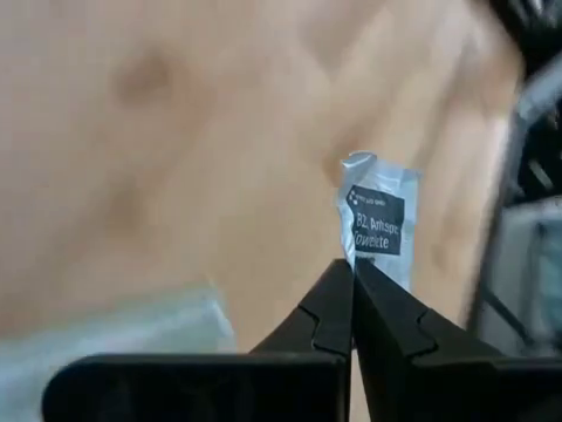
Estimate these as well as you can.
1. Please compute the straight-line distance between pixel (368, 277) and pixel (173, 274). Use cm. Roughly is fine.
Around 10 centimeters
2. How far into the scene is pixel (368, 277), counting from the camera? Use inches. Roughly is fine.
Around 3 inches
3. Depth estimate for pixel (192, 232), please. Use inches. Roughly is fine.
Around 7 inches
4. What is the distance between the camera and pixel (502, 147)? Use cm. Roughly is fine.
Around 37 centimeters
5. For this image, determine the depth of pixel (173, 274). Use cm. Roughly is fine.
Around 17 centimeters
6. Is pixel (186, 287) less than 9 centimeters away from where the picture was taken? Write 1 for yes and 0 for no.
0
